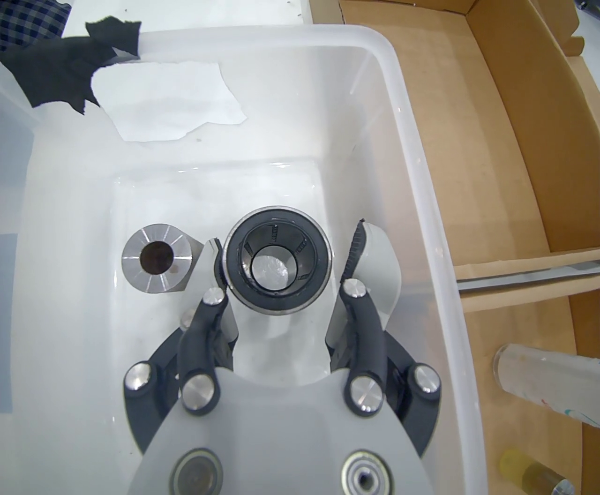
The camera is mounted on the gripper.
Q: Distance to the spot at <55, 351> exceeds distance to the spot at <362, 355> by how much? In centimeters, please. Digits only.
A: 5.1
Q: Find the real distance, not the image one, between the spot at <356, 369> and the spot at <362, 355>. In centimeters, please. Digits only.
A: 0.5
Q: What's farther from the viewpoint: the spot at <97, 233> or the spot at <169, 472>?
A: spot at <97, 233>
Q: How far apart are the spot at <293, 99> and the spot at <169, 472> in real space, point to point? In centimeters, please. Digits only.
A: 15.9
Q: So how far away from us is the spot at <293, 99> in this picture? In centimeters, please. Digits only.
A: 12.9
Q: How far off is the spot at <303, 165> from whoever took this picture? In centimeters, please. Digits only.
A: 18.9
